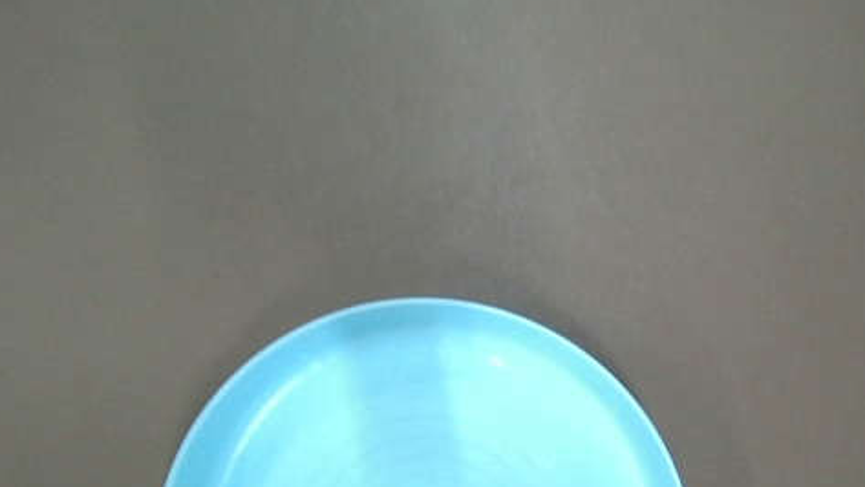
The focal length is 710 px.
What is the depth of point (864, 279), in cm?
26.3
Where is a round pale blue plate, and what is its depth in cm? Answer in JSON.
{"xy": [417, 414], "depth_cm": 25.7}
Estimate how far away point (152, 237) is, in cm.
26.1
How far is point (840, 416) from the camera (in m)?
0.26
